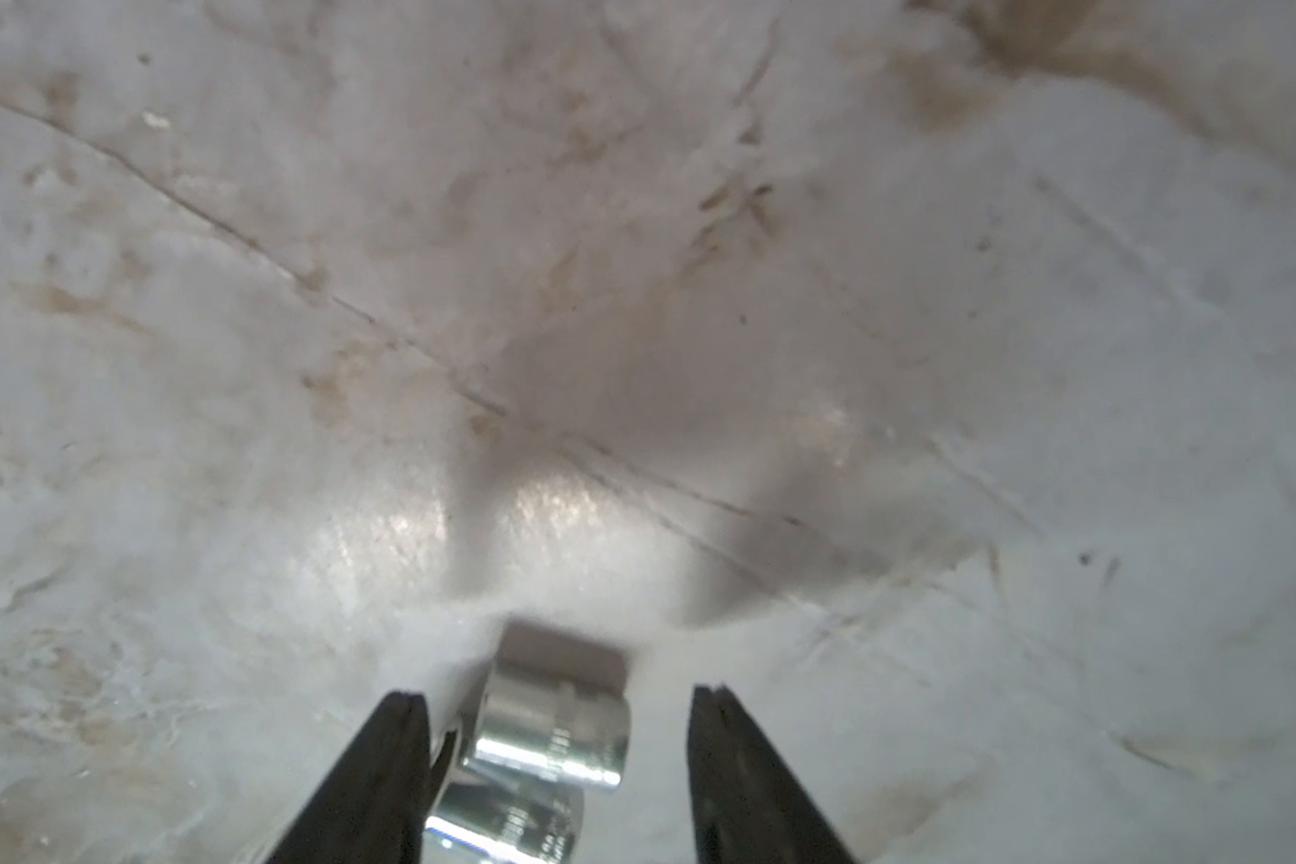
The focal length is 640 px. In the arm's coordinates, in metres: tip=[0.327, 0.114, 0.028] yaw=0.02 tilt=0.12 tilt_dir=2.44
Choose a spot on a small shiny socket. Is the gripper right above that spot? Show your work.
Small shiny socket: at (552, 729)
Going straight down, the gripper lands at: (574, 641)
Error right in the image ~ -0.002 m
Error up in the image ~ -0.007 m
Image right, in the arm's axes = (cos(yaw), sin(yaw)) = (cos(0.02), sin(0.02)) = (1.000, 0.020)
Image up, in the arm's axes = (-sin(yaw), cos(yaw)) = (-0.020, 1.000)
Move = error right * image right + error up * image up = -0.002 * (1.000, 0.020) + (-0.007) * (-0.020, 1.000) = (-0.002, -0.007) m
New position = tip + move = (0.327, 0.114) + (-0.002, -0.007) = (0.325, 0.107) m
Length of the move = sqrt((-0.002)**2 + (-0.007)**2) = 0.007 m
Lined up (within 0.02 m)? 0.007 < 0.02, so yes
